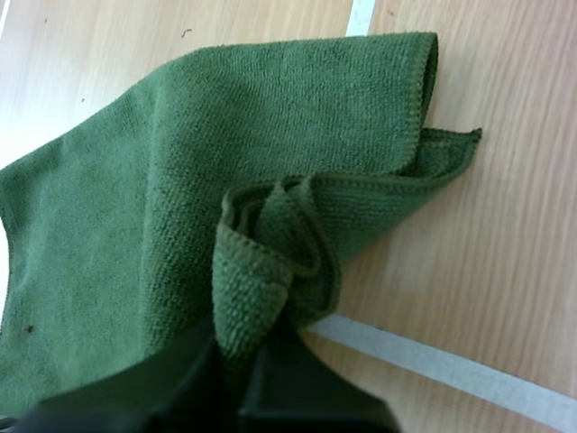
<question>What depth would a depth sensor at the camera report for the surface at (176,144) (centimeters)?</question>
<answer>14.8</answer>
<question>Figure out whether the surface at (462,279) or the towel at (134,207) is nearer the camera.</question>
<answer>surface at (462,279)</answer>
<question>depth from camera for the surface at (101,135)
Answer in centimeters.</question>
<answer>22.9</answer>
